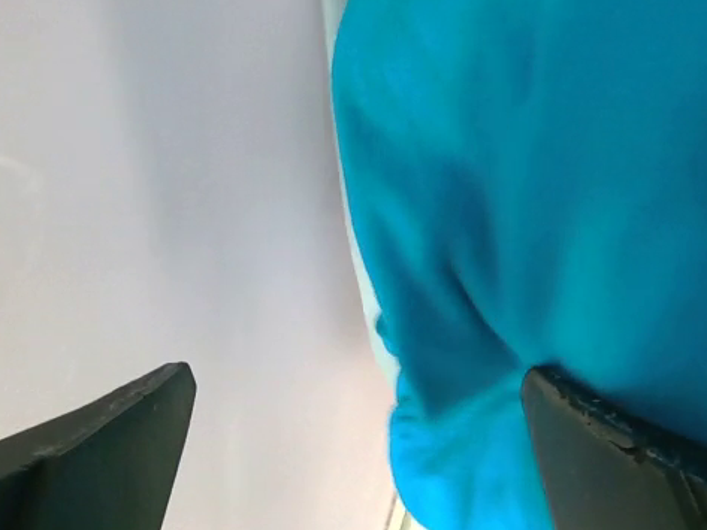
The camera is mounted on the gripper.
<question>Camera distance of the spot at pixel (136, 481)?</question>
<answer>That's 11.2 cm.</answer>
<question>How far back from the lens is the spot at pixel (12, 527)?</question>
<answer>Approximately 7.3 cm.</answer>
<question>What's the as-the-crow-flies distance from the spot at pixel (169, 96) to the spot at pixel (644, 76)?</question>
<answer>That's roughly 10.5 cm.</answer>
